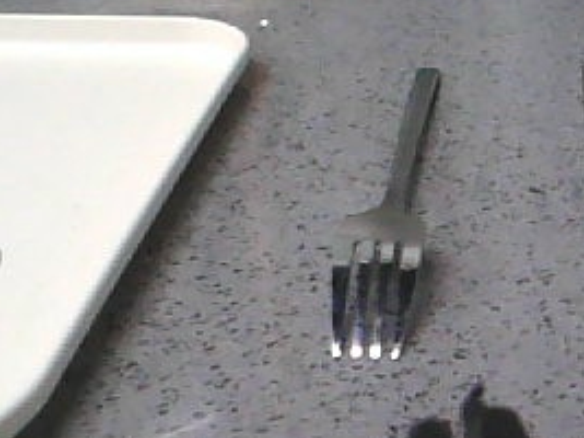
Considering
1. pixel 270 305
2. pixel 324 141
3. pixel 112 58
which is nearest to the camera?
pixel 270 305

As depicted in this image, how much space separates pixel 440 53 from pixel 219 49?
0.089 meters

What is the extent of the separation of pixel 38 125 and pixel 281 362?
6.67 inches

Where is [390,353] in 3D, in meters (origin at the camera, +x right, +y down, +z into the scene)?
(0.024, 0.033, 0.265)

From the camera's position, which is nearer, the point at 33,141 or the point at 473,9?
the point at 33,141

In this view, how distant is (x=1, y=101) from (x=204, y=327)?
17.4 cm

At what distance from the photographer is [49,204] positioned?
345mm

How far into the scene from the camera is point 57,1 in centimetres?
52.4

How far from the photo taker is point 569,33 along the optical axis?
0.447m

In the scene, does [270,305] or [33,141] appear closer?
[270,305]

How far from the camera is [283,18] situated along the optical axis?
0.485 meters

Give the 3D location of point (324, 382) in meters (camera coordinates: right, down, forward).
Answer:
(0.008, 0.039, 0.259)

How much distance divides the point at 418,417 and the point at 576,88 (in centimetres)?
19.7

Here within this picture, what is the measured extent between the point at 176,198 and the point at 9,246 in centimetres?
5.1

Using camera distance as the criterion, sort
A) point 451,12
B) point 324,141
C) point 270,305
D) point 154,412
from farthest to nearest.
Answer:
point 451,12, point 324,141, point 270,305, point 154,412

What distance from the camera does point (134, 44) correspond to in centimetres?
44.9

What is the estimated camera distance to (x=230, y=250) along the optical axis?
12.39 inches

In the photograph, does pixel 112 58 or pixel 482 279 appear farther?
pixel 112 58

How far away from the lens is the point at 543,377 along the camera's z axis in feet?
0.826

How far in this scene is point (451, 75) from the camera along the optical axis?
41.6 cm

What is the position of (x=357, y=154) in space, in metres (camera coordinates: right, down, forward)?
(0.022, -0.022, 0.363)

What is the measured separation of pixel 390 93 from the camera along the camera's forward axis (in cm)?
40.5

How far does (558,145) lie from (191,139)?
122mm
